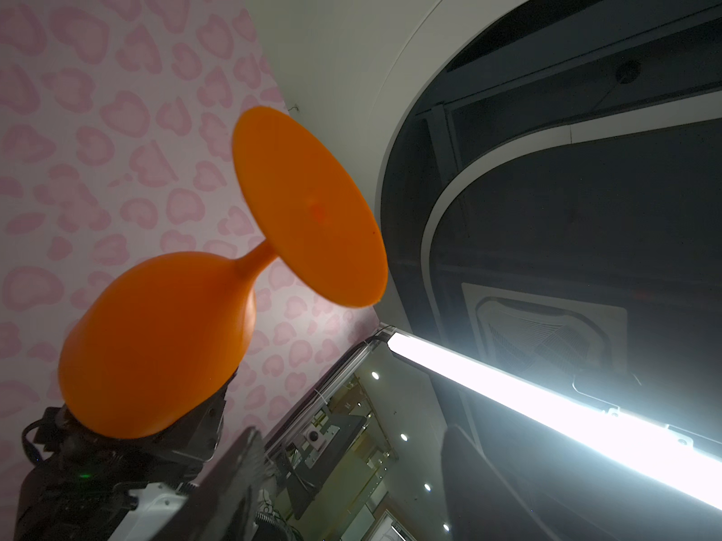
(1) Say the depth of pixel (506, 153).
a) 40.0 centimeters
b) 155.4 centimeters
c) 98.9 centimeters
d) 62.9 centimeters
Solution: b
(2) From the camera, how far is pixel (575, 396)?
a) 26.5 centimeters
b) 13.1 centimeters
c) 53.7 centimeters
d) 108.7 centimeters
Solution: c
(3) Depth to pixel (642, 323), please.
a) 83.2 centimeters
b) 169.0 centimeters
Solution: b
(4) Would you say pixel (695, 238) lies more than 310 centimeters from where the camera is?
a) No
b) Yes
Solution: a
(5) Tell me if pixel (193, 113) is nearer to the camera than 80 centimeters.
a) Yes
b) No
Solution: a
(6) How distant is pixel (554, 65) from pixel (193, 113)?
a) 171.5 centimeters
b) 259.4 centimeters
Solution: a
